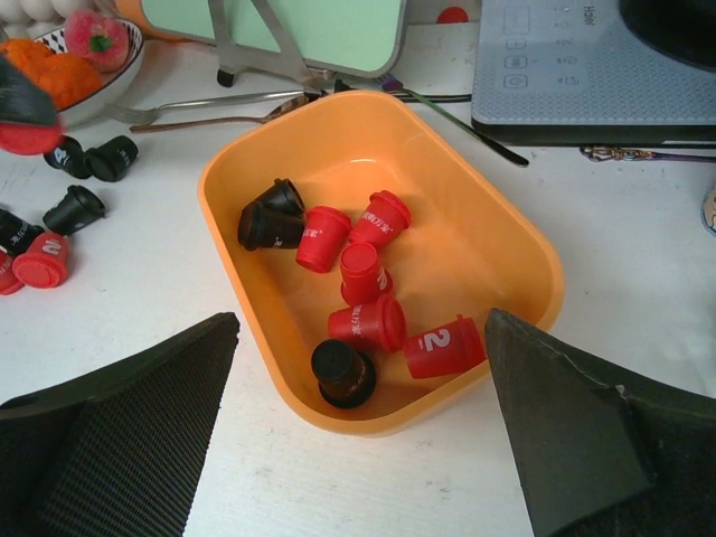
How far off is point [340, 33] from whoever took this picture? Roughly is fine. 15 inches
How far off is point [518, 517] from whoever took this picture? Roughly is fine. 9 inches
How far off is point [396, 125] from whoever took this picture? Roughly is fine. 13 inches
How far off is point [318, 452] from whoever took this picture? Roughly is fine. 10 inches
